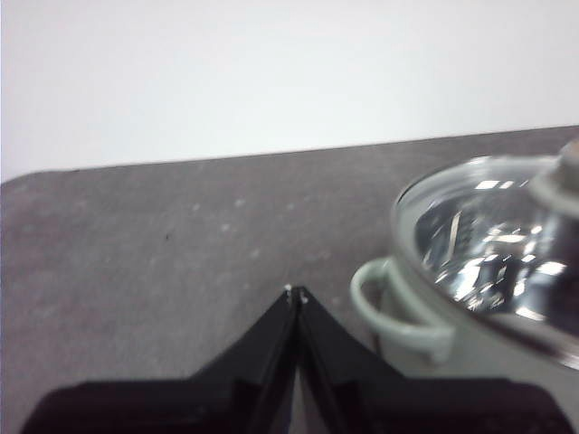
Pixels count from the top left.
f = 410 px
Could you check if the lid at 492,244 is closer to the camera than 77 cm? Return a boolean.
true
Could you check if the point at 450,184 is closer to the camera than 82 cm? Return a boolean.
true
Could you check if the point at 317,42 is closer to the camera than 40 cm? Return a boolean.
false
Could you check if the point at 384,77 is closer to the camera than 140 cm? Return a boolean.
true
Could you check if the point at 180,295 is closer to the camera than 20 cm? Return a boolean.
false
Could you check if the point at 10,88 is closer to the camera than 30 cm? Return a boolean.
false
